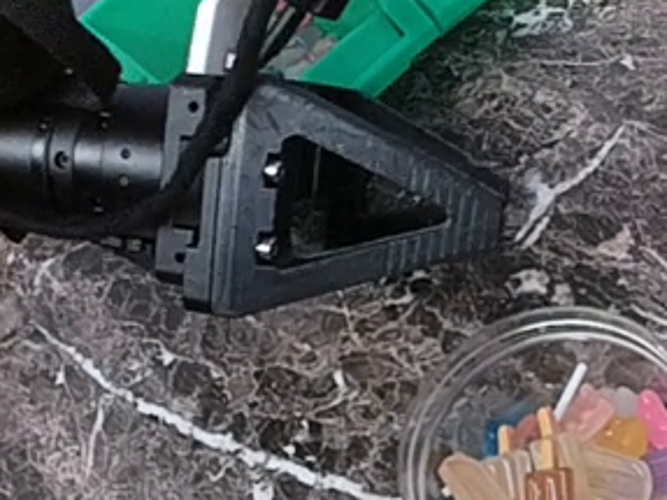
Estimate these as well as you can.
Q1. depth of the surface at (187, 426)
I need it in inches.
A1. That's 13.0 in.

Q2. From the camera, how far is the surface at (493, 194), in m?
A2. It's about 0.215 m away.

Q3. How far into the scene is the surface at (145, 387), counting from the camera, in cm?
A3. The surface at (145, 387) sits about 35.6 cm away.

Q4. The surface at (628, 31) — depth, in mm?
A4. 350 mm, roughly.

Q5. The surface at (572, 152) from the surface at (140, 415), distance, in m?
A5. Around 0.221 m.

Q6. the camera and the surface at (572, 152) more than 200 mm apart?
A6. yes

